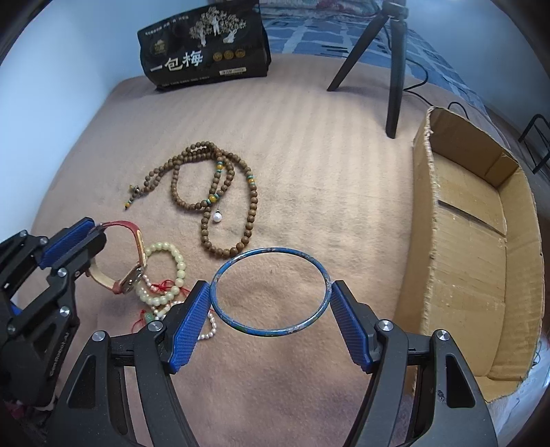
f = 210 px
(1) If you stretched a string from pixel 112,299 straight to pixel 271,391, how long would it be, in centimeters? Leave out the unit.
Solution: 18.2
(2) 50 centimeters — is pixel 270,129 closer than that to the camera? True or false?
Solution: True
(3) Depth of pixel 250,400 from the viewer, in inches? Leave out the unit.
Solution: 5.0
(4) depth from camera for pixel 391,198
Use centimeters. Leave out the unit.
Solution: 18.0
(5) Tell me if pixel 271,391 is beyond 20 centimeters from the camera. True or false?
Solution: False
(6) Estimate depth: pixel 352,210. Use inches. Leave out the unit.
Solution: 7.1
